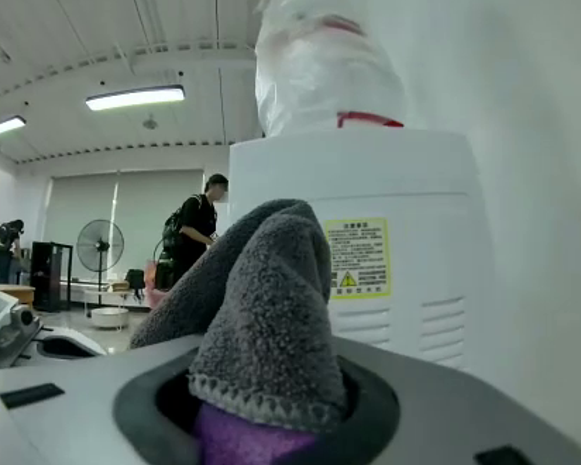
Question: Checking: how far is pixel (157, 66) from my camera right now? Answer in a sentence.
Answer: As far as I can tell, pixel (157, 66) is 1.54 m from the camera.

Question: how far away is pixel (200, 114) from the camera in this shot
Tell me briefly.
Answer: Pixel (200, 114) has a depth from the camera of 2.66 m.

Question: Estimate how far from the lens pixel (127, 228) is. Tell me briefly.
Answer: The range from the camera to pixel (127, 228) is 3.13 m.

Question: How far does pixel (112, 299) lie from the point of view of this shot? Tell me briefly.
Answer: The camera depth at pixel (112, 299) is 2.67 m.

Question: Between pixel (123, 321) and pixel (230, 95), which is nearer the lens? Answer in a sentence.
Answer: Comparing pixel (230, 95) with pixel (123, 321), the nearer to the camera is pixel (123, 321).

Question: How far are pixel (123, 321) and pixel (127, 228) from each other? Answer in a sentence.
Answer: The real-world distance between pixel (123, 321) and pixel (127, 228) is approximately 1.87 m.

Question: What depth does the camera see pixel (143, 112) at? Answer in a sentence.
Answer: Seen from the camera, pixel (143, 112) lies at a depth of 2.33 m.

